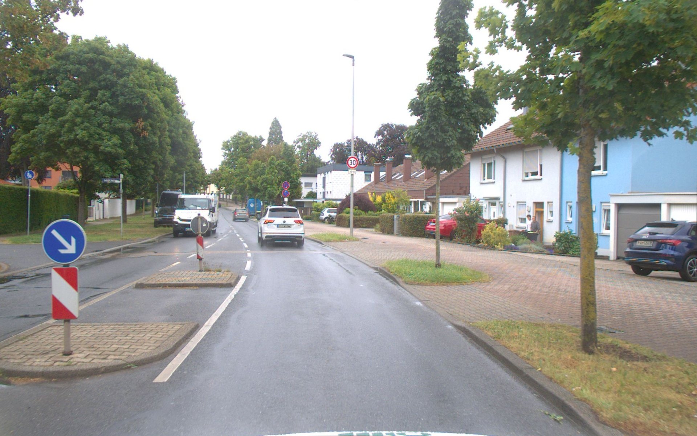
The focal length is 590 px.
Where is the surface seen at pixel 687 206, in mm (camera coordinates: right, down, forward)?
(11226, -268, 19752)

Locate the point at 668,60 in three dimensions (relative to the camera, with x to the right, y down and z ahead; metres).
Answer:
(3.18, -1.48, 5.93)

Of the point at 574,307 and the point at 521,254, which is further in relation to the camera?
the point at 521,254

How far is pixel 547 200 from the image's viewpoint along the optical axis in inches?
1153

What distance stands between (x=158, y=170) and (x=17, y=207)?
7.56 meters

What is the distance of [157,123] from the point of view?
32831mm

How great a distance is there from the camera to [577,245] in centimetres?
2360

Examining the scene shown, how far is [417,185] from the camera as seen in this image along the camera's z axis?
49860mm

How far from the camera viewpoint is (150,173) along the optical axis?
105 ft

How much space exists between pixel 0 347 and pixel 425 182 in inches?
1713

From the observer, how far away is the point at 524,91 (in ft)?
22.8

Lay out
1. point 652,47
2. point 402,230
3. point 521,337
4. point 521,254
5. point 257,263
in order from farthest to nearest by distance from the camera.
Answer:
point 402,230 → point 521,254 → point 257,263 → point 521,337 → point 652,47

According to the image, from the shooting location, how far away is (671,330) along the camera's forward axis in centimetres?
853

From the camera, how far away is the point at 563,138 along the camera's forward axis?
291 inches

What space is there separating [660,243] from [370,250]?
34.4ft

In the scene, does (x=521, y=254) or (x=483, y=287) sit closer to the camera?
(x=483, y=287)

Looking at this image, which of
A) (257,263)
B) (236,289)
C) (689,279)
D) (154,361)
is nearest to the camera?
(154,361)

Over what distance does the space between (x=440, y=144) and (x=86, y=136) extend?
820 inches

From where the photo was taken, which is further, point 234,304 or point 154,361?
point 234,304

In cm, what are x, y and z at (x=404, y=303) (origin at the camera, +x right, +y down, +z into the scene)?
(87, 148, 1020)

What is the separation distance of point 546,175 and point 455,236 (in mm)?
5957

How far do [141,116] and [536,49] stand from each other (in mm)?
28228

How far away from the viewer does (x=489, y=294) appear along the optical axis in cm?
1134
